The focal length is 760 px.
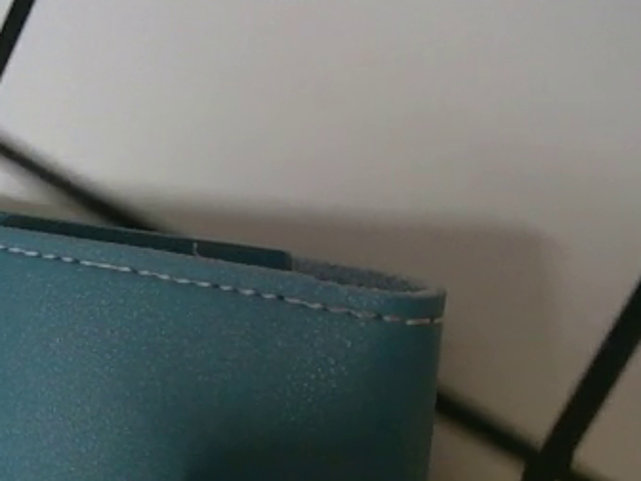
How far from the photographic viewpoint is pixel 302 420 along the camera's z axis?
0.088m

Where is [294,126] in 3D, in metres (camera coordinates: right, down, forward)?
(-0.004, -0.016, 0.106)

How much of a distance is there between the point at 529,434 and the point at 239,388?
0.039 meters

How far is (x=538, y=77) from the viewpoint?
0.099 m

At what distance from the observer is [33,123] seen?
0.378ft

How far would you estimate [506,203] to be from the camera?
100 mm

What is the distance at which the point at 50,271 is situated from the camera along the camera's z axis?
98mm

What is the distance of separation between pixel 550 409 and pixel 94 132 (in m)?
0.076

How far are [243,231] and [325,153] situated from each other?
0.053 ft

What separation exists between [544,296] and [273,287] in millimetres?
36

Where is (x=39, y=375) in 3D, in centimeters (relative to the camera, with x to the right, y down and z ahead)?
(-3.8, 1.8, 9.8)

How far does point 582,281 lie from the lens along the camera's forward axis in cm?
9.8

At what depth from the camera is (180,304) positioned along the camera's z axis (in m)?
0.091

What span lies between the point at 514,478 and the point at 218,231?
5.2 cm

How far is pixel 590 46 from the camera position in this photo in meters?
0.097

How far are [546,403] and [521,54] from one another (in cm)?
4.5

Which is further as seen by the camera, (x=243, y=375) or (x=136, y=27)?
(x=136, y=27)

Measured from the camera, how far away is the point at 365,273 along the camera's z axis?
100 millimetres

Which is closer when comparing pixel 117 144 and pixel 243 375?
pixel 243 375

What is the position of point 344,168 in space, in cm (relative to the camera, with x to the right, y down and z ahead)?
(0.3, -1.0, 10.4)
